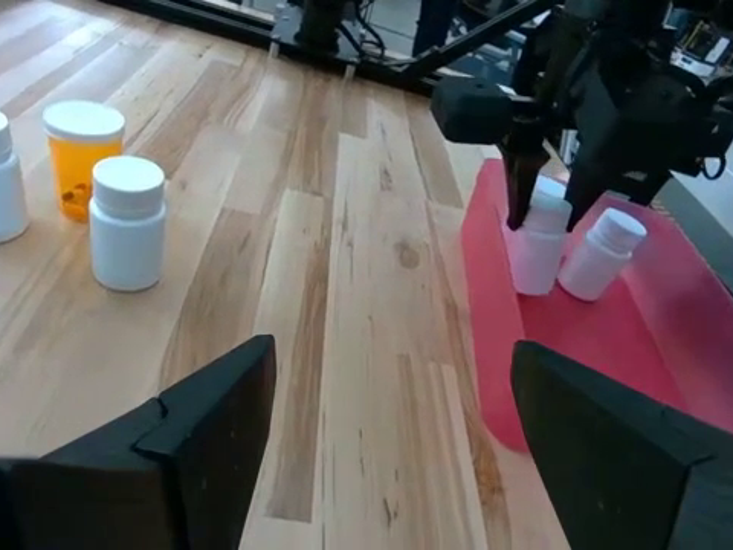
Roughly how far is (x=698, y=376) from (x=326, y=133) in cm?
40.6

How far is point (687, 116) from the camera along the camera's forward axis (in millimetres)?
261

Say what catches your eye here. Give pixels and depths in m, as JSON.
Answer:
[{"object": "basket", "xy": [494, 329], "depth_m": 0.311}, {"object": "white cap", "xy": [84, 121], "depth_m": 0.296}]

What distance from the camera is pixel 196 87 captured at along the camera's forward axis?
0.53 m

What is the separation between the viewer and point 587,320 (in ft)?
1.35

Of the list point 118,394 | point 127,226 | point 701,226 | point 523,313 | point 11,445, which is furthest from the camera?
point 701,226

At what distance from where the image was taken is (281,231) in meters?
0.38

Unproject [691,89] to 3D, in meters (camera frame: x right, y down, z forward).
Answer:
(0.180, -0.103, 0.277)

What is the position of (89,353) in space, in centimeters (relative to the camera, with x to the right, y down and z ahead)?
(-14.5, 4.1, 25.4)

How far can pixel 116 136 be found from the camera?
0.30 meters

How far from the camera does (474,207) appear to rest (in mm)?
418

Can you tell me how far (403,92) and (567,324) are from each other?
45.0 centimetres

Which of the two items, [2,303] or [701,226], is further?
[701,226]

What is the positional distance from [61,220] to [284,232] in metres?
0.15

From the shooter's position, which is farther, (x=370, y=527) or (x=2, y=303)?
(x=2, y=303)

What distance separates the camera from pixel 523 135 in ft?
1.05

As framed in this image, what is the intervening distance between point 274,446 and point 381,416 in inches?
2.52

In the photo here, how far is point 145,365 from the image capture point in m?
0.26
